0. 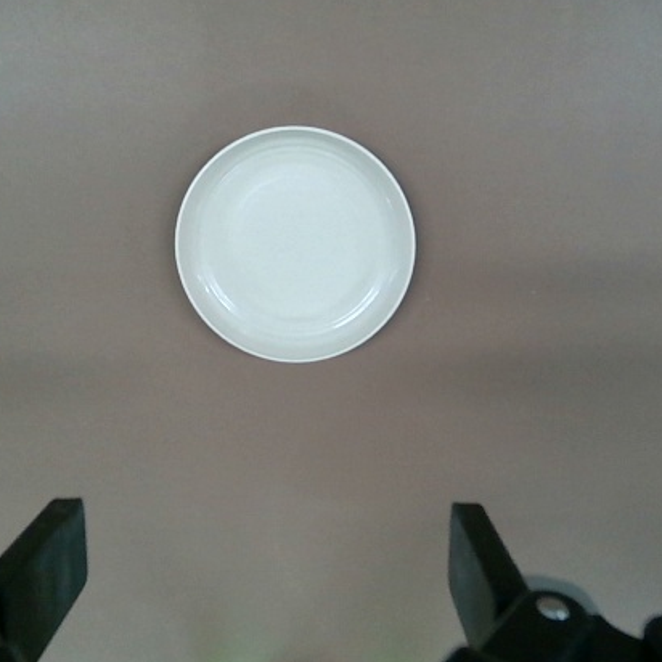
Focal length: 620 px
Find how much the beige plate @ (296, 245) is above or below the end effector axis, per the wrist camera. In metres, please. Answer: up by 0.055 m
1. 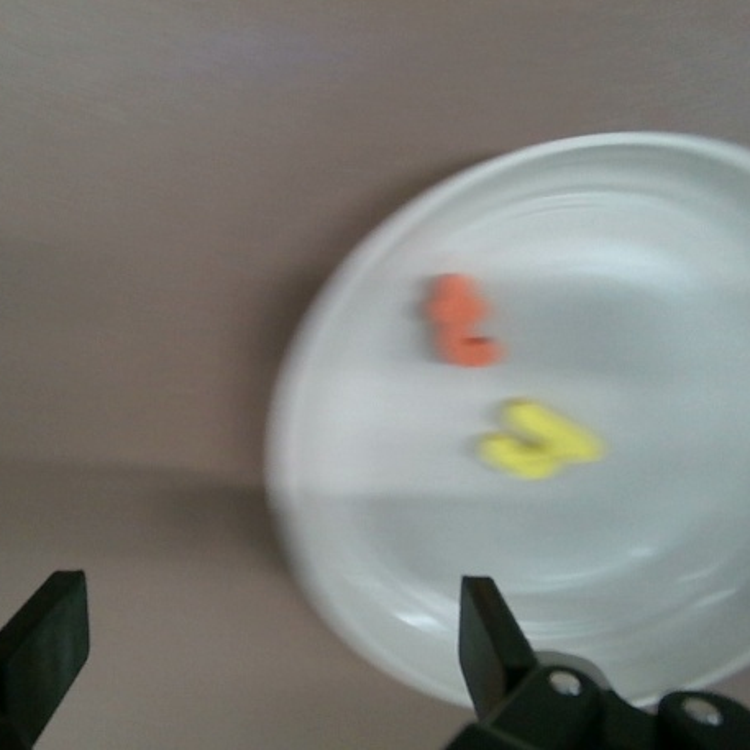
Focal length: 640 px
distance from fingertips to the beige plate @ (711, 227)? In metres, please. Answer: 0.173 m
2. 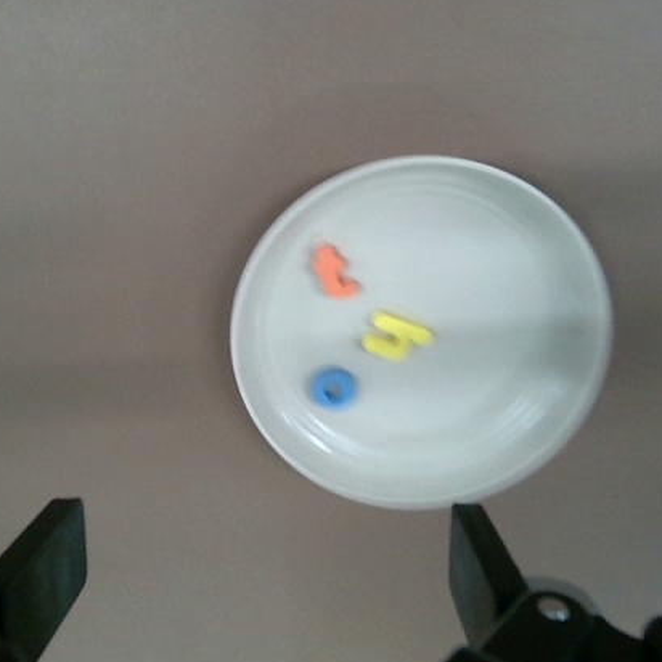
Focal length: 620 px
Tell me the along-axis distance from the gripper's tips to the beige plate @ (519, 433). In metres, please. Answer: 0.187 m
